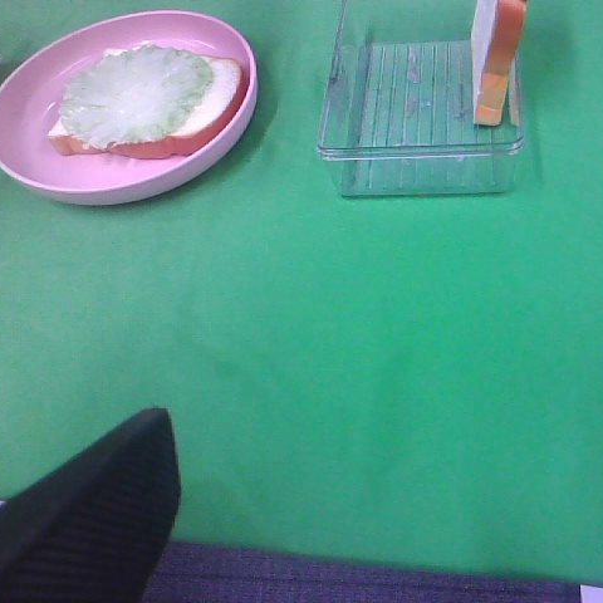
Prompt: How far forward along the tool axis does the bread at (498, 25) sit relative to the gripper's fingertips?
Response: 12.5 inches.

Prompt: If the gripper moves 20 inches in the direction it points, is it still short of the plate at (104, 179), or not? (Y/N)
Response: N.

Prompt: Should the TCP slide left or right to align with the bread at (498, 25)?
Response: Right.

